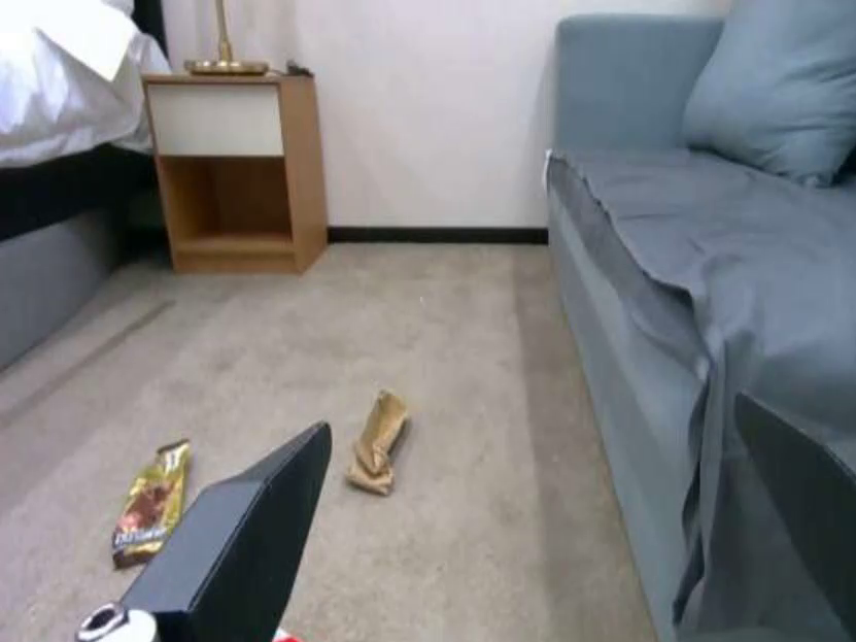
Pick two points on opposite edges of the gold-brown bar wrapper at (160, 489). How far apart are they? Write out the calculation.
Real span: about 19.4 cm
Edge pixels: (132, 566), (178, 441)
Apparent span = sqrt((178 - 132)^2 + (566 - 441)^2) = 133 px
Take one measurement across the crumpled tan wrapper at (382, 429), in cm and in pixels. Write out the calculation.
Real span: about 16.0 cm
Edge pixels: (366, 491), (392, 392)
Apparent span = sqrt((392 - 366)^2 + (491 - 392)^2) = 102 px
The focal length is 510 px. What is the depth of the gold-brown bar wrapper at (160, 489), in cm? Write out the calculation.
Distance = focal length * real span / apparent span = 510 * 19.4 / 133 = 74.4 cm
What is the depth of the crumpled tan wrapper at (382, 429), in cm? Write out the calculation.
Distance = focal length * real span / apparent span = 510 * 16.0 / 102 = 80.0 cm
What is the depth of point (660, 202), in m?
0.773
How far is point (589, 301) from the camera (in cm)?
81.1
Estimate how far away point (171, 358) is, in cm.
111.4
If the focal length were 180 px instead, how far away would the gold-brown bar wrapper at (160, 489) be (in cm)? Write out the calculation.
Distance = focal length * real span / apparent span = 180 * 19.4 / 133 = 26.3 cm
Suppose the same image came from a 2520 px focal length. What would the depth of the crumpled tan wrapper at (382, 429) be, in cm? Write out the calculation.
Distance = focal length * real span / apparent span = 2520 * 16.0 / 102 = 395.3 cm
